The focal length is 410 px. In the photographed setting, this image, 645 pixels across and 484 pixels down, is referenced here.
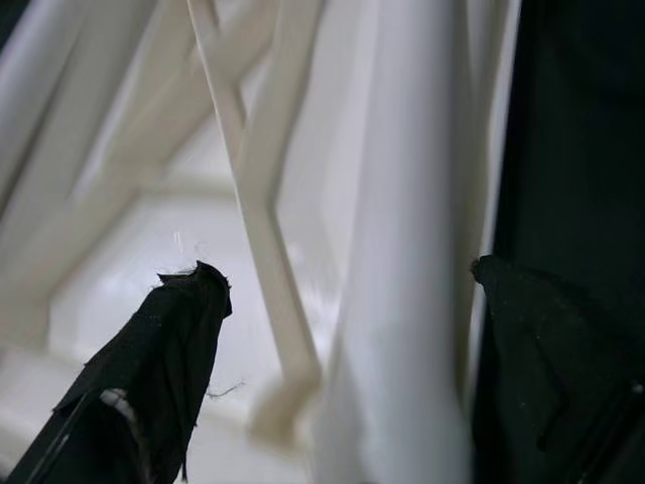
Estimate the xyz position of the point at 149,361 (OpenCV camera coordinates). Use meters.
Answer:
(-0.027, 0.019, 0.064)

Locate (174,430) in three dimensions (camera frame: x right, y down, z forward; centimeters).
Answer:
(-2.6, 3.3, 7.2)

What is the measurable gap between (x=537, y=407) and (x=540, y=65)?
18.0 cm

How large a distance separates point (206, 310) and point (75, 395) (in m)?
0.030

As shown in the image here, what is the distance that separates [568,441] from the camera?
0.066m

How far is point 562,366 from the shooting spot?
69mm

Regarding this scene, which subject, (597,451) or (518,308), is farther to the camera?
(518,308)

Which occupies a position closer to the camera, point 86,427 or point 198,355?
point 86,427

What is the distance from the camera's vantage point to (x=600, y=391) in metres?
0.062

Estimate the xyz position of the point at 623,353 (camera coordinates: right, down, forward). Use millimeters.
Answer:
(47, 17, 62)

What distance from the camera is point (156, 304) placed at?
0.253 feet

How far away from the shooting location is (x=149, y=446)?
0.214ft

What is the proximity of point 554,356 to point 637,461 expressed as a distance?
1.9cm

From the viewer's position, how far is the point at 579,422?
6.5 centimetres

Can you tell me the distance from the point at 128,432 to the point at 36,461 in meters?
0.011

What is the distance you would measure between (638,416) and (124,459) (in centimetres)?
7.6

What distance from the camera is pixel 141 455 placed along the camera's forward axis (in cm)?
6.4

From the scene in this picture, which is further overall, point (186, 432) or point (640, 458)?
point (186, 432)

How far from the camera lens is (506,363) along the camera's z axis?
8.7 cm

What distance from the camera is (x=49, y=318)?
10.27 inches
